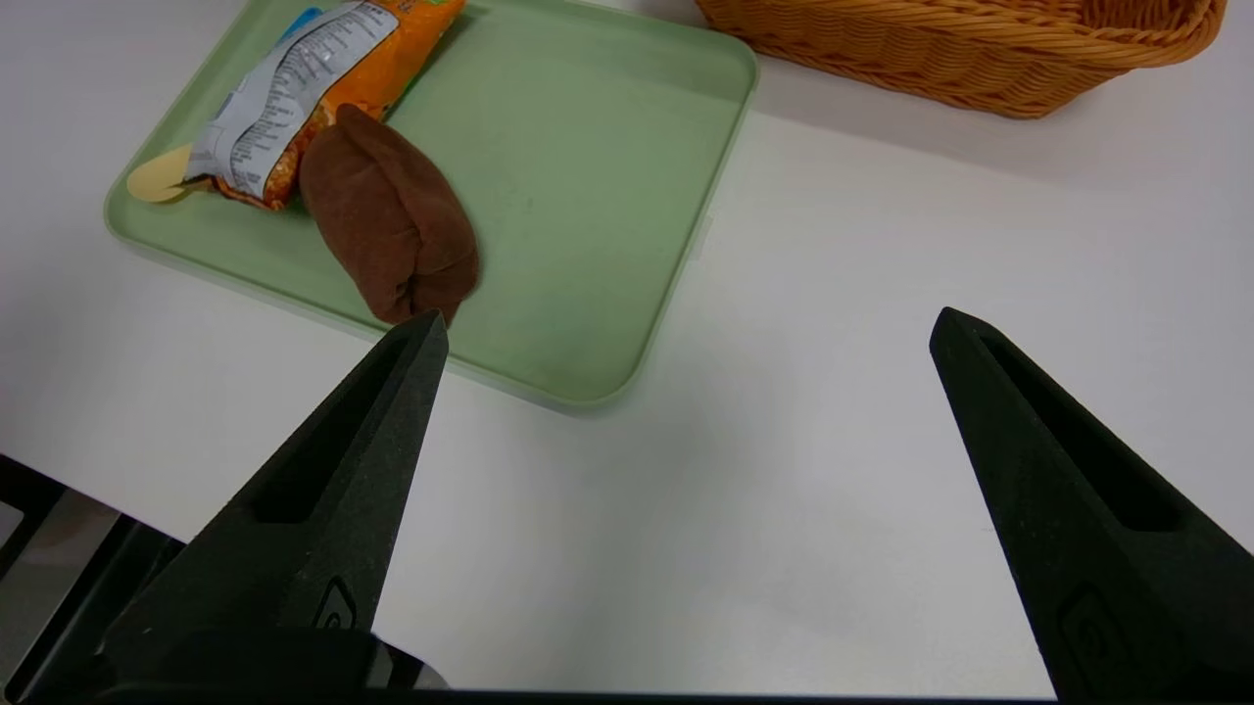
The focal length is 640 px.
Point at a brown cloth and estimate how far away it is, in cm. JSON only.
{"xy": [380, 202], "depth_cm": 32.1}
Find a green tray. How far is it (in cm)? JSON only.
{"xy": [572, 106], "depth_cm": 41.6}
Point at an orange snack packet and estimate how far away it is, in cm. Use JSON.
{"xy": [350, 60], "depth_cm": 38.4}
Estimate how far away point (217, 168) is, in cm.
36.8
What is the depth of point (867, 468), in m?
0.323
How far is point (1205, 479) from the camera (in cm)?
30.6
